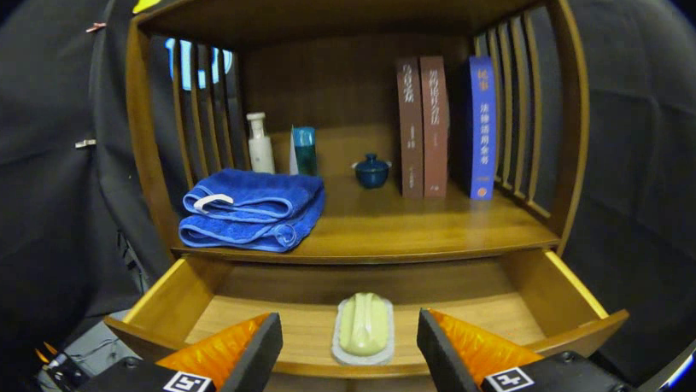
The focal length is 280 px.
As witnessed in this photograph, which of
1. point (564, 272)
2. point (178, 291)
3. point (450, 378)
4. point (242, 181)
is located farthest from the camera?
point (242, 181)

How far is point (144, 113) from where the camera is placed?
0.28m

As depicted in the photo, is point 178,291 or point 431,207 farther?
point 431,207

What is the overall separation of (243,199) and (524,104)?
444mm

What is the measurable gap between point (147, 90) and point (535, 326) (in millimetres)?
622

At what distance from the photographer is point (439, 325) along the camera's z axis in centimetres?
11.6

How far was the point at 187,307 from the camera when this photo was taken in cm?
31.0

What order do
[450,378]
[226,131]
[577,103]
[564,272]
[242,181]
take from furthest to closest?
[226,131] → [242,181] → [564,272] → [577,103] → [450,378]

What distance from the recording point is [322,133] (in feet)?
2.00

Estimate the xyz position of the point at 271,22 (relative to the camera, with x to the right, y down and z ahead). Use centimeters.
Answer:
(-13.0, -33.9, 37.6)

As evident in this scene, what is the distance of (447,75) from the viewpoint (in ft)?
1.73

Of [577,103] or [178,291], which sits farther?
[178,291]

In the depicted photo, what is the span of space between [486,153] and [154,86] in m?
1.15

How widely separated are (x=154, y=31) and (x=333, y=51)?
1.249 feet

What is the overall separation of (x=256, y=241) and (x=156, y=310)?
0.17 metres

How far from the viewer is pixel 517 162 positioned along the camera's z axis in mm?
403

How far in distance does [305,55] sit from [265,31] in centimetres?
13.8

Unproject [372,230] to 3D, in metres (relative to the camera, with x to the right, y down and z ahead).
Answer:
(0.033, 0.052, 0.370)

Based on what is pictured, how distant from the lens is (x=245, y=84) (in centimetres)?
57.8

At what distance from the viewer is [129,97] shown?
0.822 feet

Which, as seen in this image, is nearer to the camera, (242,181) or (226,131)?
(242,181)

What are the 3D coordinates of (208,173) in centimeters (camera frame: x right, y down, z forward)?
(-24.5, -4.6, 44.9)

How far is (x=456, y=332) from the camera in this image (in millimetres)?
108
